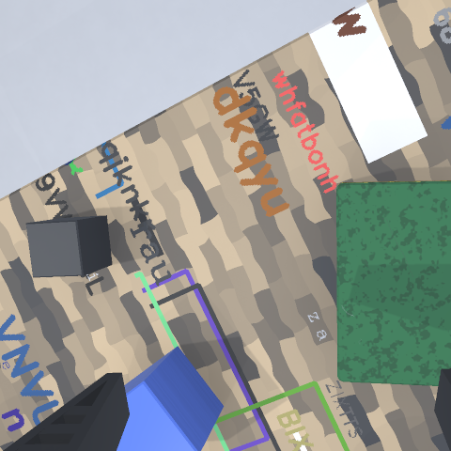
How deep is the cube at [169, 408] relative to the fingertips, in the gripper's pointing direction? Looks like 59 mm.
What two moves in the plane normal to the approach direction would put the TCP in line with the block at [69, 246]? About 106 mm to the left and 2 mm up.
How far are the gripper fingertips from the sponge at [405, 280]? That's about 86 mm.
Quick one: lateral offset from the jaws to the cube at [169, 408]? 53 mm to the left or so.
Is the spot at pixel [49, 262] sitting left or right of the fingertips? Should be left.
Estimate how far the spot at pixel [449, 174] sits to the left or right of the gripper tips. 84 mm to the right to line up with the spot at pixel [449, 174].
What two moves in the plane normal to the approach direction would put the TCP in line with the spot at pixel [82, 238]? I'd say 100 mm to the left and 5 mm up.
